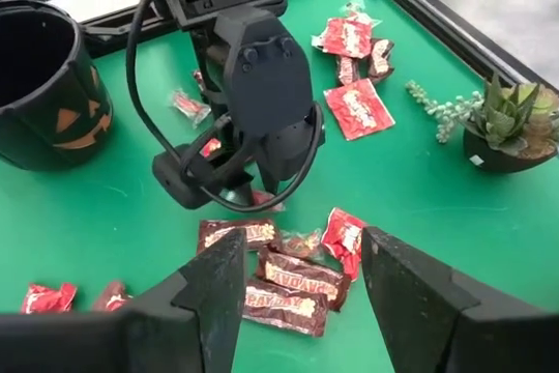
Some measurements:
**Question:** Which half of the photo should I crop off to remove the part of the black bucket at 31,109, left or right?
**Answer:** left

**Question:** Scrolling through this picture from its upper end, which of the red packet at 355,104 or the dark brown-red candy bar at 286,309 do you come across first?
**Answer:** the red packet

